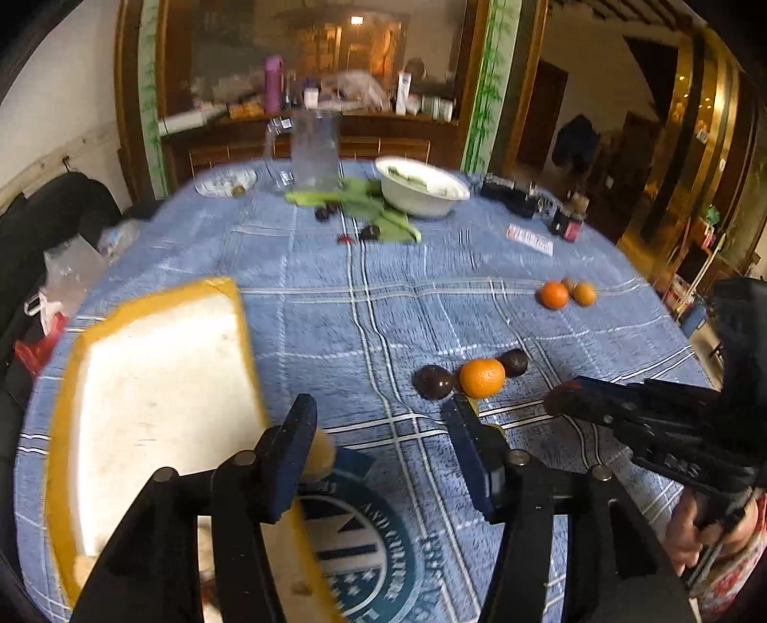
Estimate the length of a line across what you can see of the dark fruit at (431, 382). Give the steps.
Actual size ≈ 2.6 cm
Endpoints: (419, 393), (447, 371)
Size in pixels = √((447 - 419)² + (393 - 371)²) = 36 px
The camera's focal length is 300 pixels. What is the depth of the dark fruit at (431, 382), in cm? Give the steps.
Distance from the camera = focal length × actual size / size in pixels = 300 × 2.6 / 36 = 21.7 cm
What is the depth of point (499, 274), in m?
0.341
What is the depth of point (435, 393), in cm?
20.8
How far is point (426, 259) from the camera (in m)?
0.333
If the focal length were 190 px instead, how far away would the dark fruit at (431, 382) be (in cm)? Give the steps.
Distance from the camera = focal length × actual size / size in pixels = 190 × 2.6 / 36 = 13.7 cm
